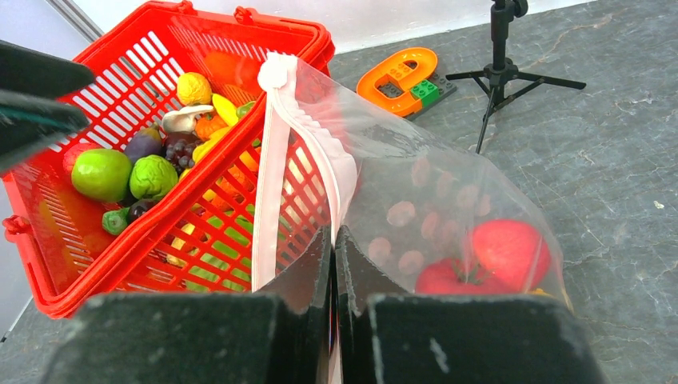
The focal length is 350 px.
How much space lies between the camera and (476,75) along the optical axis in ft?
1.605

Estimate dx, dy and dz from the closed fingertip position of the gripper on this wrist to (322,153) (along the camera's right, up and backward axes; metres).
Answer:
(-0.005, 0.034, -0.003)

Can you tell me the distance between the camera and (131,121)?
60.6 cm

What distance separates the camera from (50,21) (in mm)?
753

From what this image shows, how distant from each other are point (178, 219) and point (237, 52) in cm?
28.4

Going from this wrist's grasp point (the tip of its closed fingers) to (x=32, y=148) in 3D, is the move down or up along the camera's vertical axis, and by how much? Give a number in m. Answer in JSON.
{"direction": "up", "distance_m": 0.040}

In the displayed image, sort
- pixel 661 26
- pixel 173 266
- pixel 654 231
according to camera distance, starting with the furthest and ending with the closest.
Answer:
1. pixel 661 26
2. pixel 654 231
3. pixel 173 266

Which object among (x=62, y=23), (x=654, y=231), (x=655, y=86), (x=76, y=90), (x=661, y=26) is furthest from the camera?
(x=62, y=23)

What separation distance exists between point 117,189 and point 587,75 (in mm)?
676

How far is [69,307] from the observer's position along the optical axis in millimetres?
235

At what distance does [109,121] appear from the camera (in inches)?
22.95

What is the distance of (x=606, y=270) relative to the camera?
33.8 cm

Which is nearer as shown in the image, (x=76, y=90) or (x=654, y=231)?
(x=76, y=90)

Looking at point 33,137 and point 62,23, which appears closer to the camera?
point 33,137

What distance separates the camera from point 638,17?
1.614ft

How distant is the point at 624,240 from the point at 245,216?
1.245 feet

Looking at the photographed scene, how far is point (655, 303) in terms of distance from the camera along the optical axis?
312mm

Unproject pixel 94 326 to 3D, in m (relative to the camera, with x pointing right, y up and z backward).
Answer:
(-0.022, -0.012, -0.031)

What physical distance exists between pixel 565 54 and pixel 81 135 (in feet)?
2.490

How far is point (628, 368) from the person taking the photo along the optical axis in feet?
0.967

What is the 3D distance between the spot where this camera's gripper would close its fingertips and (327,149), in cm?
3.7

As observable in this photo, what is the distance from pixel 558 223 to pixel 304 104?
1.097ft

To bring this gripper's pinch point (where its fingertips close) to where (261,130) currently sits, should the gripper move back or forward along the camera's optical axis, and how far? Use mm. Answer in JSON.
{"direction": "forward", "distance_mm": 127}

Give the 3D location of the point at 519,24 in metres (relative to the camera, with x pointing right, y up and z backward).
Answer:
(0.303, 0.282, -0.571)

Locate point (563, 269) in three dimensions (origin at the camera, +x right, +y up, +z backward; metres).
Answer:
(0.232, -0.078, -0.352)

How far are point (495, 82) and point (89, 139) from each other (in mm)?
624

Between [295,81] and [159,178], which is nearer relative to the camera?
[295,81]
